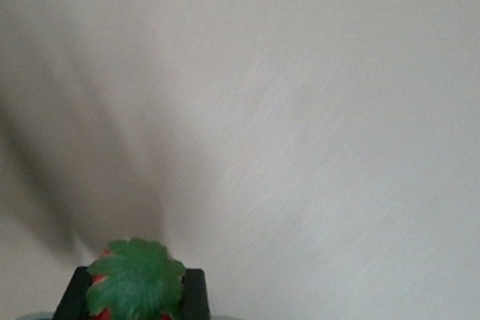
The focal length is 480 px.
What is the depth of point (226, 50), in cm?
16.2
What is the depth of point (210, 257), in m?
0.18
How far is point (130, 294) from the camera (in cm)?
13.2
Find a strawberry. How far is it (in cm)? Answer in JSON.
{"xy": [132, 293], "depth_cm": 13.3}
